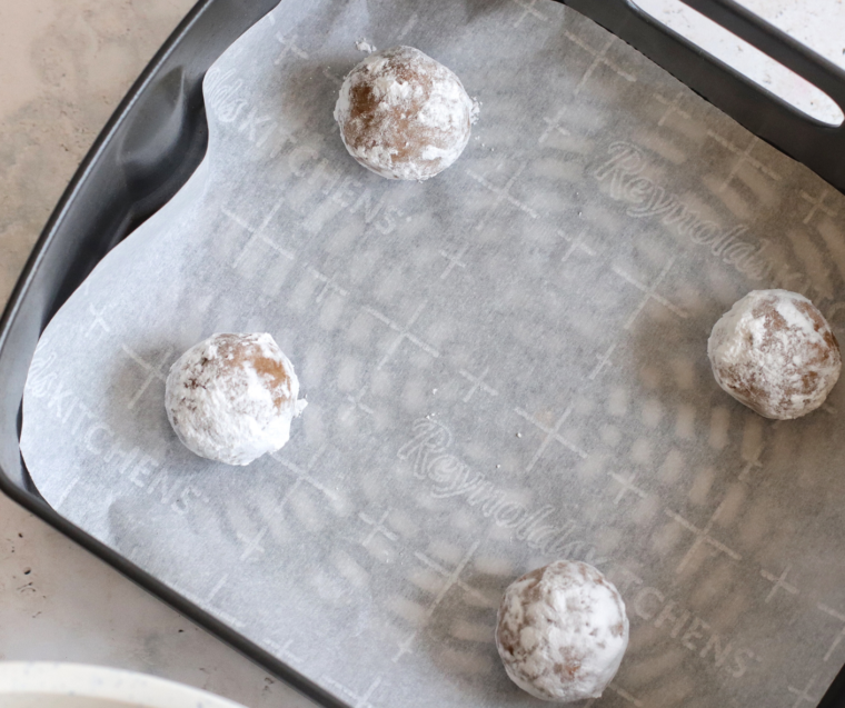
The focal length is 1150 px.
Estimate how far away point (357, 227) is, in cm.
34.6
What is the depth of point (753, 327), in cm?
32.5
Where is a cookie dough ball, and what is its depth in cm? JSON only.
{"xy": [562, 631], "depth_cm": 31.7}
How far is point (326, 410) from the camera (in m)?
0.342
